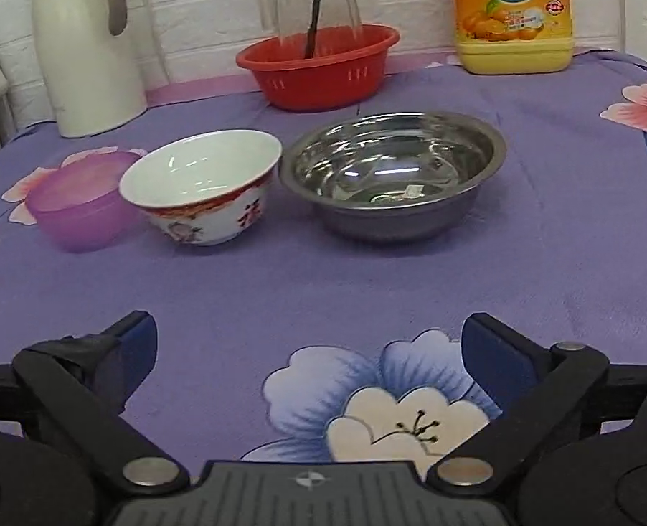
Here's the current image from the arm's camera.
**Which is farther from the spot the photo was taken from, point (300,364) or point (364,172)?**
Point (364,172).

**Find the real distance, not the image one, between point (399,171) and point (300,364).**
6.5 in.

**What depth would a depth sensor at the camera report for point (572,177)?**
13.8 in.

**What is the depth value of point (399,171)?**
14.3 in.

**Determine whether point (273,424) is positioned at a distance of less than 20 in from the camera.**
Yep.

**Could you estimate how far point (564,248) is from the camera?**
11.4 in.

**Distance of point (87,40) from the lens?**
22.3 in.

